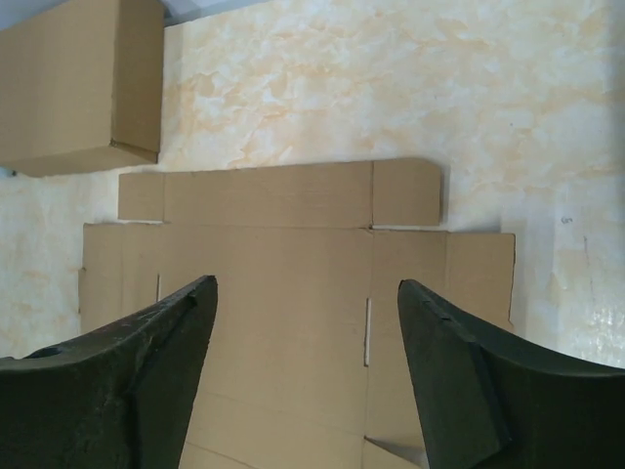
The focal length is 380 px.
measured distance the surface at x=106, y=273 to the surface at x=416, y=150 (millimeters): 409
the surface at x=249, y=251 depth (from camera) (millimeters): 393
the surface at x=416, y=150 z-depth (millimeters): 322
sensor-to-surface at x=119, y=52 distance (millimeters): 408
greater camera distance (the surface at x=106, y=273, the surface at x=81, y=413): surface at x=106, y=273
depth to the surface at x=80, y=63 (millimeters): 430
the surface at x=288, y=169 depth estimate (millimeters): 376
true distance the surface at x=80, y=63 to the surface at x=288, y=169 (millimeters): 278
